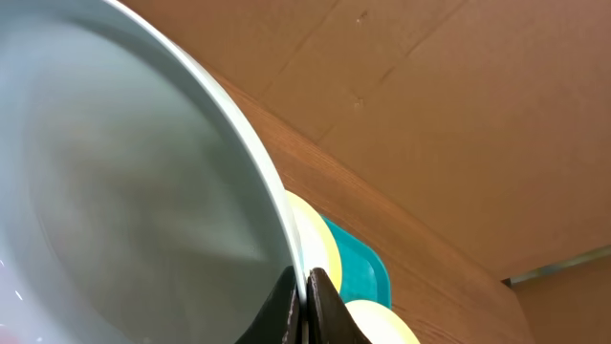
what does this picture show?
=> A close-up of a big pale round dish at a dark gripper's tips, with teal and yellow-rimmed items behind it on a brown surface.
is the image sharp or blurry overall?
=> Fairly sharp, slightly soft
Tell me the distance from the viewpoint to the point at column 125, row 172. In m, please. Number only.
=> 0.111
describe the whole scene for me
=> A large, pale grey round dish fills the left side, very close to the camera, with dark gripper tips at the bottom edge overlapping its rim. Behind it, on a brown surface, are a teal item with rounded corners and two pale round items with yellowish rims. Plain brown panels take up the upper right.
